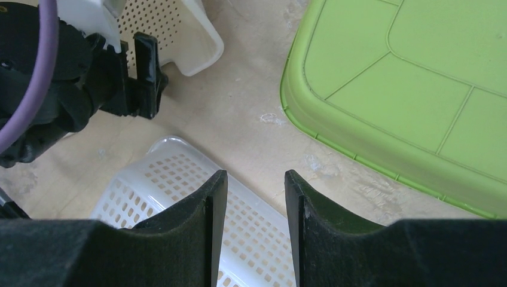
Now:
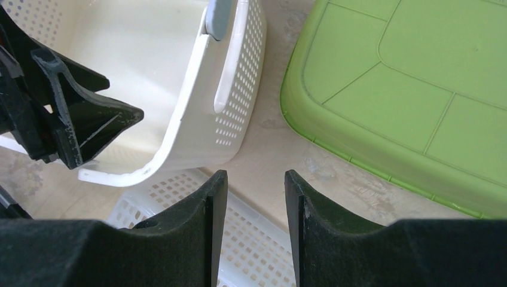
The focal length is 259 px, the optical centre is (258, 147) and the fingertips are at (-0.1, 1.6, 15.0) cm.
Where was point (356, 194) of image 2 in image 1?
[361, 194]
